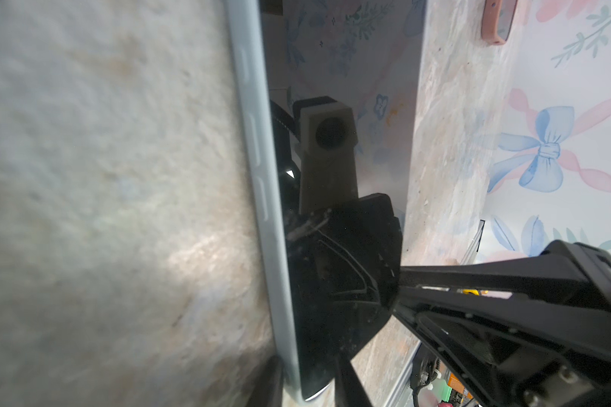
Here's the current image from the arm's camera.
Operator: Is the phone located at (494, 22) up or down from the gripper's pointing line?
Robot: up
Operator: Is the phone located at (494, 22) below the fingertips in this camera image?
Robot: no
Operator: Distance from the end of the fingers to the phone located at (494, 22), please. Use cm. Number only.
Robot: 26.1
